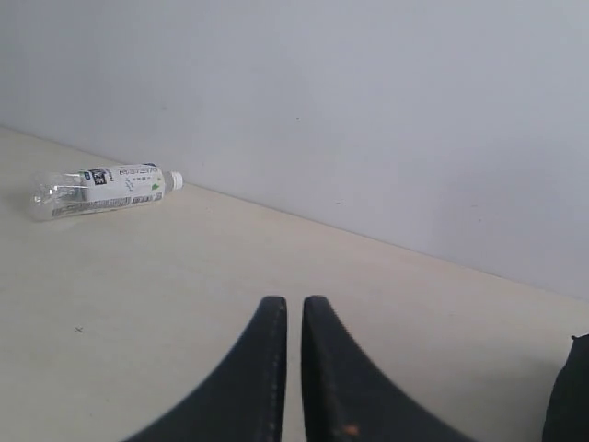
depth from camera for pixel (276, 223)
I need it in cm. The depth is 72.6 centimetres.
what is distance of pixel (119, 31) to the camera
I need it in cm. Roughly 70.8 centimetres from the viewpoint.
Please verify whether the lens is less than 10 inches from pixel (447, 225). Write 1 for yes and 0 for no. 0
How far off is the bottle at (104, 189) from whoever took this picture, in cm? 63.8 centimetres or so.
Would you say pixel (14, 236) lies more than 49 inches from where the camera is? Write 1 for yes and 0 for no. 0
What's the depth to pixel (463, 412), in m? That's 0.449 metres.
